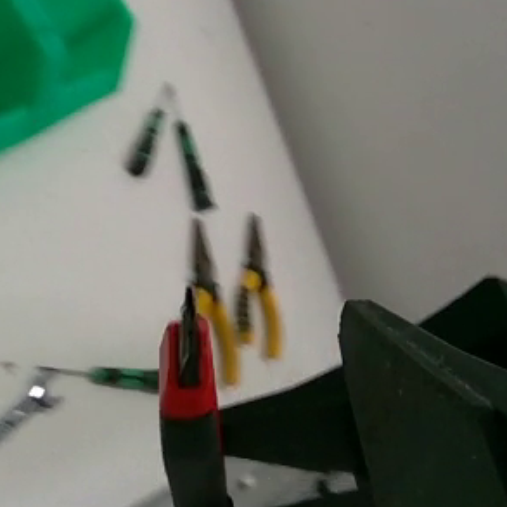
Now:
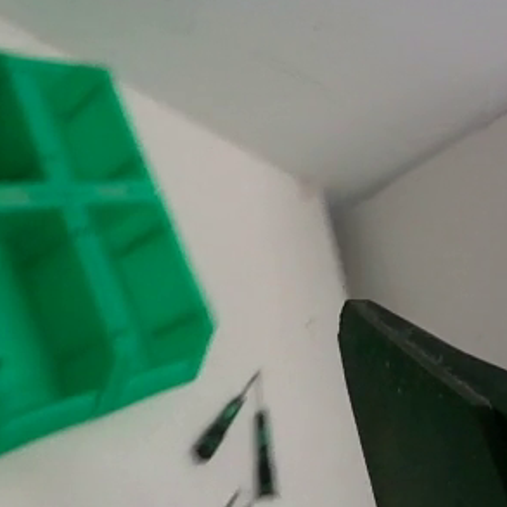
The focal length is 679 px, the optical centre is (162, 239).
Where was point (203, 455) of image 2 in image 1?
[138, 172]
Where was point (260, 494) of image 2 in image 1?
[198, 203]
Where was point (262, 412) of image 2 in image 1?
[181, 123]
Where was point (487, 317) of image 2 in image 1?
[374, 2]
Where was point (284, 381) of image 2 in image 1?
[195, 91]
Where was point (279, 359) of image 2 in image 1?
[185, 69]
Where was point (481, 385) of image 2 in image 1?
on the gripper
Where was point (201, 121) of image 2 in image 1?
out of view
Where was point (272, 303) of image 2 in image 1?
[167, 12]
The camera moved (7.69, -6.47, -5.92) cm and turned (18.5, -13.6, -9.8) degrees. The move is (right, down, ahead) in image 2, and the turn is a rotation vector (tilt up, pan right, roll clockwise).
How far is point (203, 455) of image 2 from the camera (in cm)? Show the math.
Match in image 1: (138, 172)
Lens distortion: small
With the camera's turn undone = (138, 172) rotated by (-18.5, 13.6, 9.8) degrees = (296, 406)
Parallax in x = 296 − 203 = 93 px
Pixels from centre = 296 − 162 = 134 px
Depth = (focal length × move right − pixels from centre × move ahead) ÷ parallax = (679 × 7.69 − 134 × (-5.92)) ÷ 93 = (5221.51 − (-793.28)) ÷ 93 = 6014.79 ÷ 93 = 64.7 cm
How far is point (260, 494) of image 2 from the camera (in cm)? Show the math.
Match in image 1: (198, 203)
Lens distortion: small
With the camera's turn undone = (198, 203) rotated by (-18.5, 13.6, 9.8) degrees = (356, 452)
Parallax in x = 356 − 260 = 96 px
Pixels from centre = 356 − 162 = 194 px
Depth = (focal length × move right − pixels from centre × move ahead) ÷ parallax = (679 × 7.69 − 194 × (-5.92)) ÷ 96 = (5221.51 − (-1148.48)) ÷ 96 = 6369.99 ÷ 96 = 66.4 cm
